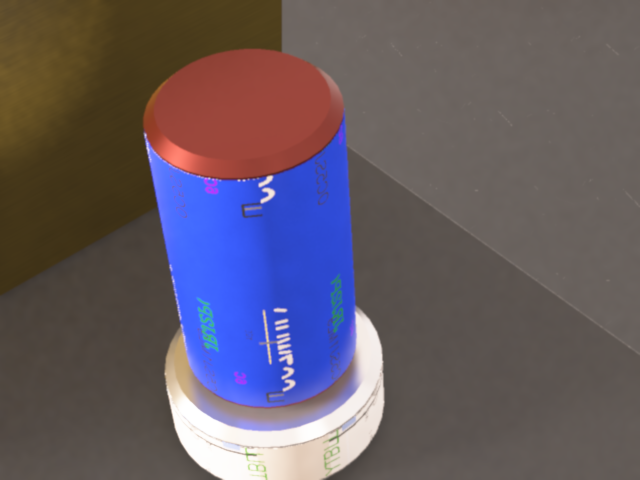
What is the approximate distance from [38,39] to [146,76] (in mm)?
65

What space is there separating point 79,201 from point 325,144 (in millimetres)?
201

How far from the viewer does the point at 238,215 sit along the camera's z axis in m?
0.424

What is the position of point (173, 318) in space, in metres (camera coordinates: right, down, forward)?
(-0.064, 0.034, 0.580)

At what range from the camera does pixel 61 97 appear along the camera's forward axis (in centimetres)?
54.2

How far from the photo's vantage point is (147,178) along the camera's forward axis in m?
0.612

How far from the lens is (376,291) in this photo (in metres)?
0.585

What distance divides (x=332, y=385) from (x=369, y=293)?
8.9cm

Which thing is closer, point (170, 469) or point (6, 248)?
point (170, 469)

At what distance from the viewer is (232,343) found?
469mm

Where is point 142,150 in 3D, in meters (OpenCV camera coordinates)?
(-0.080, -0.040, 0.597)

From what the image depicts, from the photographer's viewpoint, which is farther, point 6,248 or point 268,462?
point 6,248

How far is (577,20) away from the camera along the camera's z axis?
7.532 feet

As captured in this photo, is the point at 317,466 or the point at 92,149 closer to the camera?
the point at 317,466

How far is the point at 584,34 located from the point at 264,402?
1883 millimetres

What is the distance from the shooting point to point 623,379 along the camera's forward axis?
542 mm

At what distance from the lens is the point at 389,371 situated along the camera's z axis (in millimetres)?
552

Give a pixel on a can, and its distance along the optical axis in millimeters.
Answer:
(256,223), 426 millimeters
